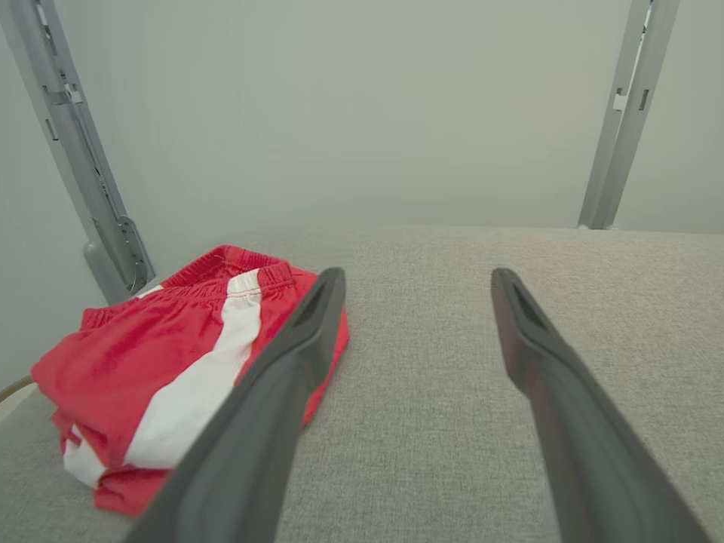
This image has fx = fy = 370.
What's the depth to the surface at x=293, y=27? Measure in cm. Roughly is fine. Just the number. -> 60
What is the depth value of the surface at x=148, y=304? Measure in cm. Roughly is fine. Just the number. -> 26
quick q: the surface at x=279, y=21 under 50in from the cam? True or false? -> true
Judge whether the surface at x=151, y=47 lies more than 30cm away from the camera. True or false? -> true
